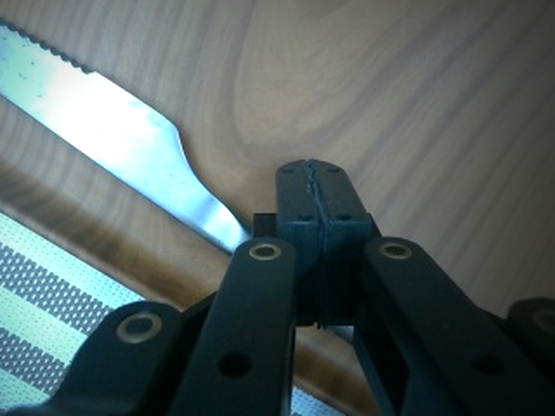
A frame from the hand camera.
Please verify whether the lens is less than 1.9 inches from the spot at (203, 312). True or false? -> False.
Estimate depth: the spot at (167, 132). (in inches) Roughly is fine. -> About 4 inches.
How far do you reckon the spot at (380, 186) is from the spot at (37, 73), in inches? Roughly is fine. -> About 4 inches.
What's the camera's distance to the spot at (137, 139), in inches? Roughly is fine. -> About 4 inches.
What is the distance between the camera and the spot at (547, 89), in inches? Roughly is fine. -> About 4 inches.
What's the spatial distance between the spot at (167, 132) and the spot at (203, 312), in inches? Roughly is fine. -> About 2 inches.
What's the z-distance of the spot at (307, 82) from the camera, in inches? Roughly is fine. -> About 4 inches.
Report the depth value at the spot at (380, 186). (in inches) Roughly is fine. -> About 4 inches.
